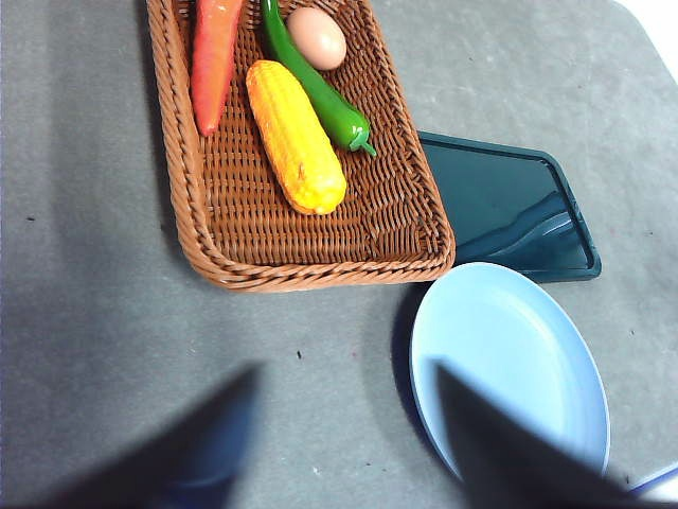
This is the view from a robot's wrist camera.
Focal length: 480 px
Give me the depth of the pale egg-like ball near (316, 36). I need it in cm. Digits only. 41.2
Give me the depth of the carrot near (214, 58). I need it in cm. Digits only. 34.8
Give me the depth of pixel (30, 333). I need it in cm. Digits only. 26.3
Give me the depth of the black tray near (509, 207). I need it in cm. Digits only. 51.0
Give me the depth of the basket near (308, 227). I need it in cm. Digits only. 36.6
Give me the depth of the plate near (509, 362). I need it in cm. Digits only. 41.7
